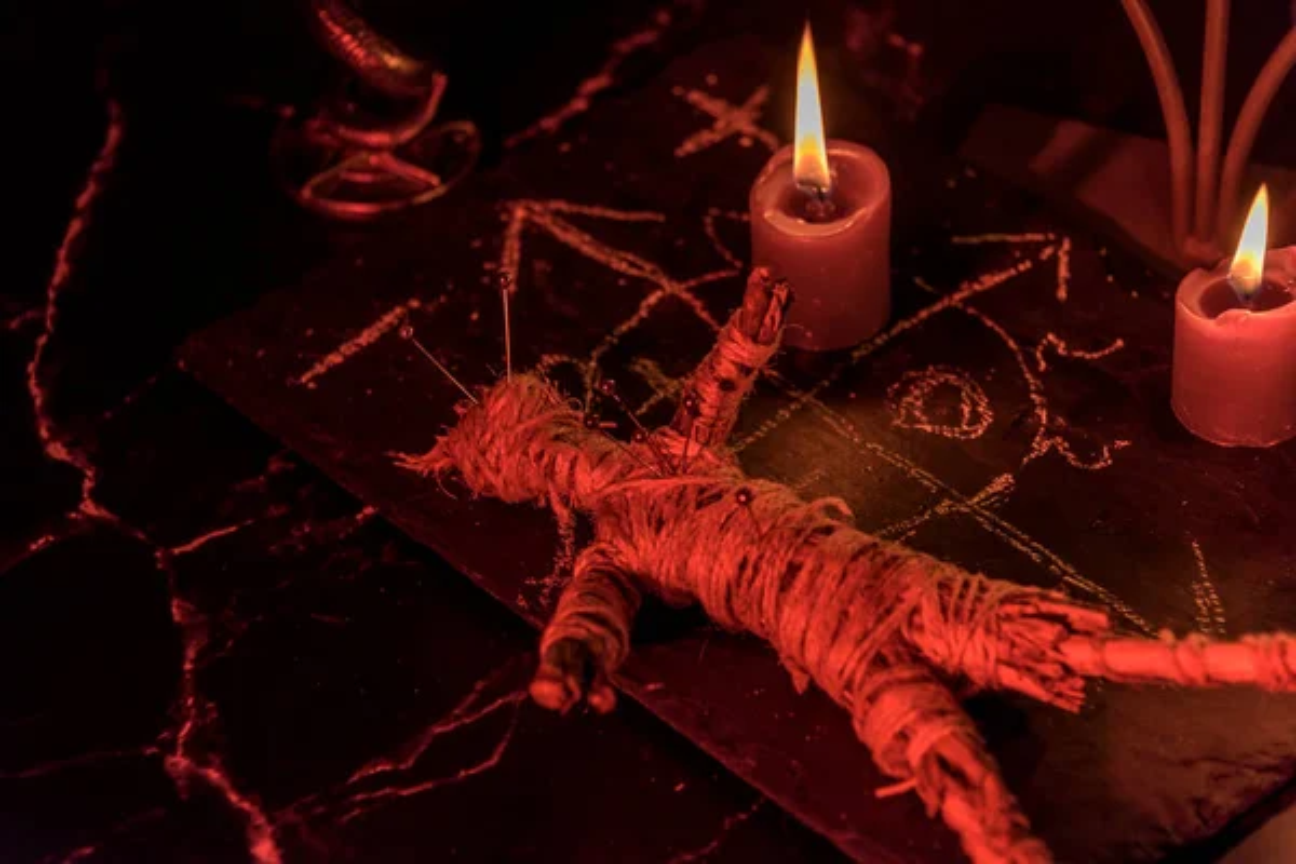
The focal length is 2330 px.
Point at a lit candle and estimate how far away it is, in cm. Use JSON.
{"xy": [824, 227], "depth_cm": 62.1}
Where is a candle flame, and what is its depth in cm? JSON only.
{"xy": [808, 124], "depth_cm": 62.5}
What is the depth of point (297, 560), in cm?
61.8
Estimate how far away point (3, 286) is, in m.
0.726
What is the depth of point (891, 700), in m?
0.522
